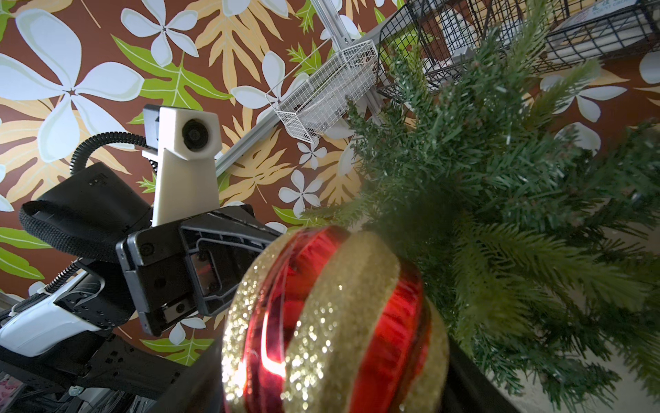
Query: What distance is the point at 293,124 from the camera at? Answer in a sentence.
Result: I'd say 0.589 meters.
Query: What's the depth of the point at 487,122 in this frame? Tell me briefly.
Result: 0.150 meters from the camera.
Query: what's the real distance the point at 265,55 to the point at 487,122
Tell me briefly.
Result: Just about 0.640 meters.
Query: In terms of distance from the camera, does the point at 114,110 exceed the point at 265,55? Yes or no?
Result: no
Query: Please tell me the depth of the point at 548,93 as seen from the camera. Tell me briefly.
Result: Somewhere near 0.165 meters.
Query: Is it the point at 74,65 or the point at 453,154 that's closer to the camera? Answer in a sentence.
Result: The point at 453,154 is closest.
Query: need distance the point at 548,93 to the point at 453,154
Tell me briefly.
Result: Somewhere around 0.080 meters.
